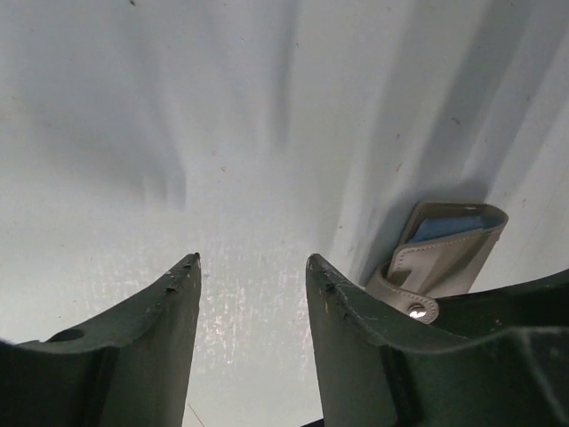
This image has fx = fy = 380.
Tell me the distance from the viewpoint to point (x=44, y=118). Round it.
5 in
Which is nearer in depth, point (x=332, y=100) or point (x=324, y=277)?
Point (x=324, y=277)
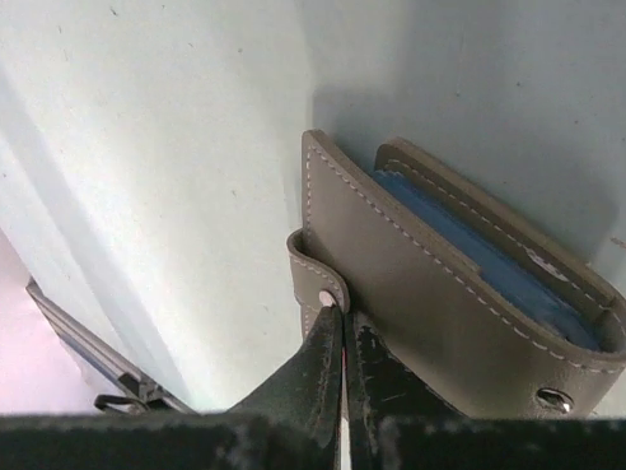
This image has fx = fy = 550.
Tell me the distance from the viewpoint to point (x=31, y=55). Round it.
8 in
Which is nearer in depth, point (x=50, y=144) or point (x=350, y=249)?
Point (x=350, y=249)
